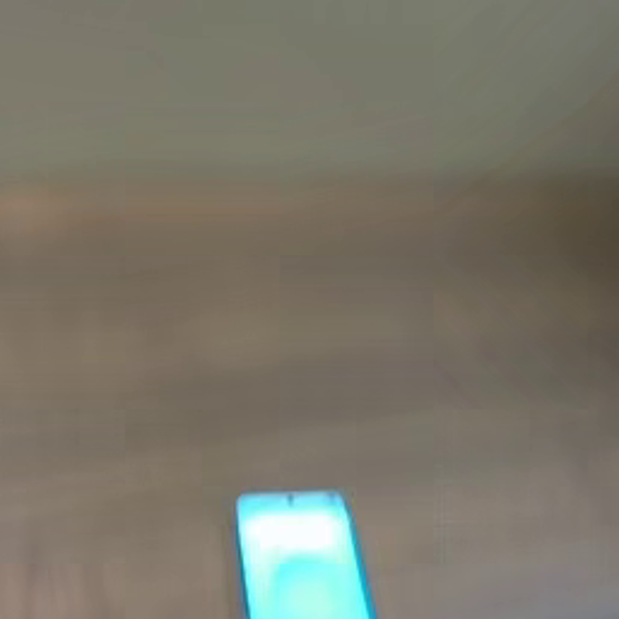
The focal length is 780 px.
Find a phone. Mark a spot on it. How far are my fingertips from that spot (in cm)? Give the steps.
Where the fingertips would meet: pixel (273, 505), depth ≈ 9.5 cm
Phone: pixel (304, 572), depth ≈ 42.8 cm
Forward = object depth − fingertip depth = 42.8 − 9.5 = 33.3 cm
Right of the fingertips ≈ 1.4 cm
Down from the fingertips ≈ 15.5 cm
Straight-line distance = √(forward² + right² + down²) = √(33.3² + 1.4² + 15.5²) = 36.8 cm
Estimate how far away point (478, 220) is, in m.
0.71
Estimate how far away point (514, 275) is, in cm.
67.1
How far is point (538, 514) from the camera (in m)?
0.50
